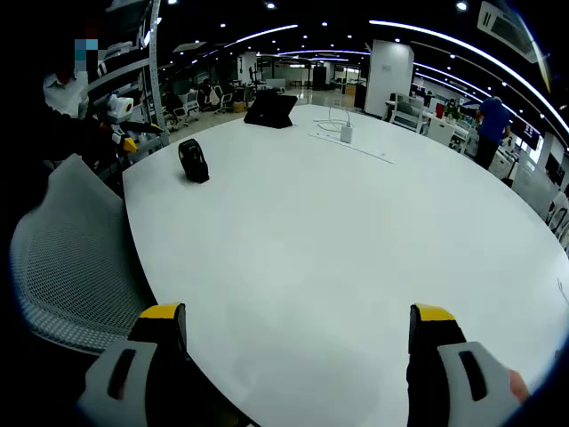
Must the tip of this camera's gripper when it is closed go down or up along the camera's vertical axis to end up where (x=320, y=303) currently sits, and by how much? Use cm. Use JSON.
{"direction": "down", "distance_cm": 3.5}

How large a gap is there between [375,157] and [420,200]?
0.661 feet

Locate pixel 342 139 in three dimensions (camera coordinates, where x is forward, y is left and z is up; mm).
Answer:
(549, -162, 252)

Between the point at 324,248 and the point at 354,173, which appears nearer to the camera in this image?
the point at 324,248

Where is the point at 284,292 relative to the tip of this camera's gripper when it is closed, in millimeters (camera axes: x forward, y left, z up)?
(82, 13, -24)

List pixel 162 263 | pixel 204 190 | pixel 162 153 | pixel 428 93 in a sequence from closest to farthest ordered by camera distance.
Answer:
1. pixel 162 263
2. pixel 204 190
3. pixel 162 153
4. pixel 428 93

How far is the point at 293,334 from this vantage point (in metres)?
0.171

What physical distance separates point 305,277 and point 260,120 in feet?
2.262

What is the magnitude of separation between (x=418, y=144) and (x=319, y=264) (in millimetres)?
774

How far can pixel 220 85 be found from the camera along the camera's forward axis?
3904 mm

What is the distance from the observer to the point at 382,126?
799 mm

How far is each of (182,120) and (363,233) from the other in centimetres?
526.4

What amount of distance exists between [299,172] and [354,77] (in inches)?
252.00

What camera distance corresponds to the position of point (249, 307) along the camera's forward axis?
0.192m

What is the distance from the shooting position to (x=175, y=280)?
20.8cm

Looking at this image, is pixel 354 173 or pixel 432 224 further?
pixel 354 173

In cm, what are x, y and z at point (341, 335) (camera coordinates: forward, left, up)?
(16.7, -5.3, -12.4)

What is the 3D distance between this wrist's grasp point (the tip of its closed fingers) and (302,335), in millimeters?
75

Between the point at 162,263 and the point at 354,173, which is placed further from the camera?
the point at 354,173

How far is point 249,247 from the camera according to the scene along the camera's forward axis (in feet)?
0.838

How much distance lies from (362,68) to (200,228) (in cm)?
589.3

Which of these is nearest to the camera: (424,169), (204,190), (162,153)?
(204,190)

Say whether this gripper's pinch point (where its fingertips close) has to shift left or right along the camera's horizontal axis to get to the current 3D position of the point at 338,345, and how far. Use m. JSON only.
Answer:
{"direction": "right", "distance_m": 0.044}

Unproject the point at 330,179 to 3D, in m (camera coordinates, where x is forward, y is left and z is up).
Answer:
(0.388, -0.081, 0.083)

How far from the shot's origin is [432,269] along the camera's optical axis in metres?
0.219

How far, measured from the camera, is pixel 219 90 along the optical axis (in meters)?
3.987

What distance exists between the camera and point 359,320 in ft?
0.587
